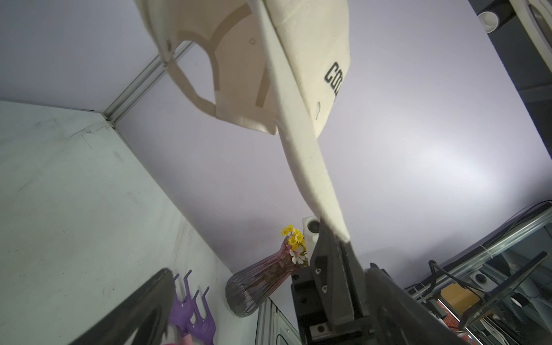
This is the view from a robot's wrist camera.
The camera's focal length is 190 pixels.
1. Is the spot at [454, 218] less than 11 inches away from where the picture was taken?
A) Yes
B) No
B) No
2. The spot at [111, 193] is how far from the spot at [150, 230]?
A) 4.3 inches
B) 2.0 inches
A) 4.3 inches
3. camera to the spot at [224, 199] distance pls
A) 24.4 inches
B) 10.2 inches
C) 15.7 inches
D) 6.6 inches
A) 24.4 inches
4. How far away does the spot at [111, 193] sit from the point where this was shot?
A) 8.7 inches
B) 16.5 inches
B) 16.5 inches
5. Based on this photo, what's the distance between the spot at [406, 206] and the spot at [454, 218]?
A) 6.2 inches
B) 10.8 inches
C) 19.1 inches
A) 6.2 inches
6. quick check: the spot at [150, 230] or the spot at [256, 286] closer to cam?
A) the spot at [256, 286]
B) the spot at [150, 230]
B) the spot at [150, 230]
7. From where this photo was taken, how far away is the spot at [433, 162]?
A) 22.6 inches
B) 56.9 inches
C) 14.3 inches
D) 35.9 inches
A) 22.6 inches
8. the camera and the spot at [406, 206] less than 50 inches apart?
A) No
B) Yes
B) Yes
